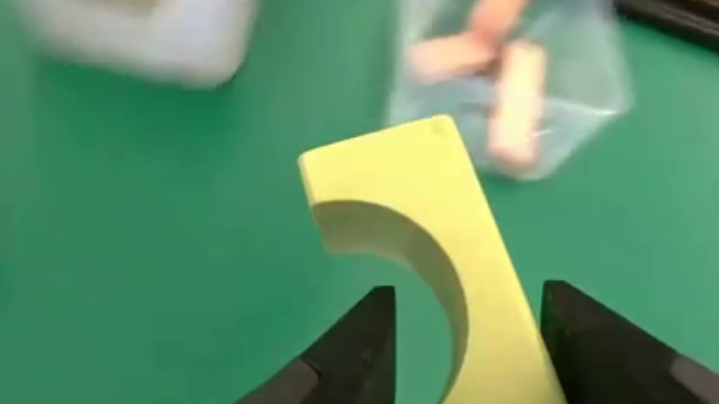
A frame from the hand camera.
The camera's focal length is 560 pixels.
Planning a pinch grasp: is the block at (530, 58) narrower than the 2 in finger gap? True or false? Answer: True.
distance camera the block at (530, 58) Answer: About 0.427 m.
